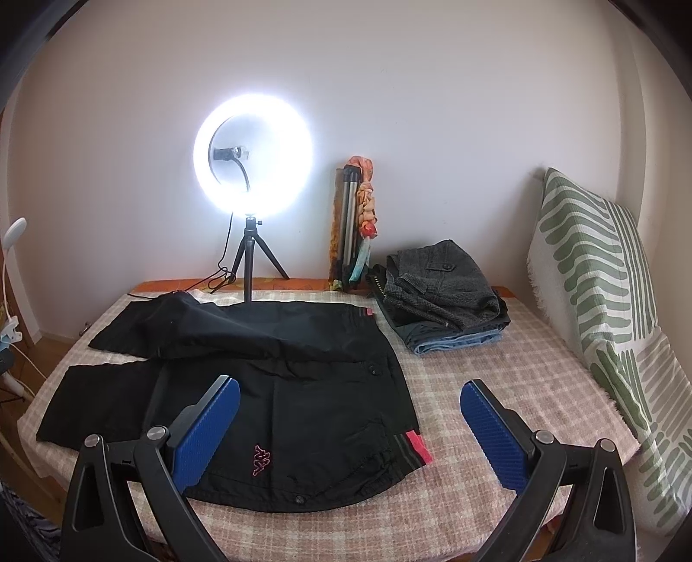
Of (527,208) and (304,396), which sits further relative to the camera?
(527,208)

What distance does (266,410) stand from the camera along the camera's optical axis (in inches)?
12.97

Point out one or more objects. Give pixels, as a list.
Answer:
- ring light (253,157)

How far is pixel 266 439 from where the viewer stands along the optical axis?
290mm

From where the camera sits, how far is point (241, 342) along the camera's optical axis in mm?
395

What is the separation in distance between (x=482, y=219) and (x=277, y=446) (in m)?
0.723

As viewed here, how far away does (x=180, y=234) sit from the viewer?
641 mm

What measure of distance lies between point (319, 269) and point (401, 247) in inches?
8.91

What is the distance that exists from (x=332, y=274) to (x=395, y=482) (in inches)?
20.23

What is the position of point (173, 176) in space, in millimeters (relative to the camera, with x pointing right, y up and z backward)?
(-477, 332, -555)

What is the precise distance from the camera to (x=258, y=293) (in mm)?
622

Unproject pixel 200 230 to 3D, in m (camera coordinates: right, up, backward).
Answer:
(-0.412, 0.186, -0.643)

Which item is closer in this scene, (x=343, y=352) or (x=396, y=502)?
(x=396, y=502)

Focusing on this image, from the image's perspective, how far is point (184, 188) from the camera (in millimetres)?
578

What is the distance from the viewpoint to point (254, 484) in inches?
9.08

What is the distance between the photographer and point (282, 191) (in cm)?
52.0

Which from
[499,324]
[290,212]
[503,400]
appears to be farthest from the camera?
[290,212]

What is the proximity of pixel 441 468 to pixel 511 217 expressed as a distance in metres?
0.702
